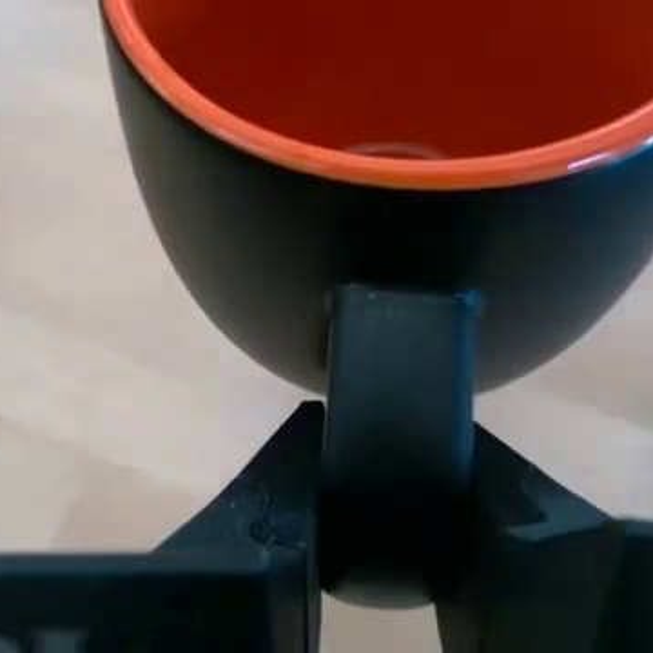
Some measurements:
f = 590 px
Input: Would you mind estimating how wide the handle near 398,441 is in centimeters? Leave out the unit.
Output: 1.8
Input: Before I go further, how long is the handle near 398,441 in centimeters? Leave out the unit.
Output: 4.1
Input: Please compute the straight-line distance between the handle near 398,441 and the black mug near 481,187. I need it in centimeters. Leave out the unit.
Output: 3.1
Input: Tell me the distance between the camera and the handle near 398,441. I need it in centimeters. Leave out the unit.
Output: 7.2
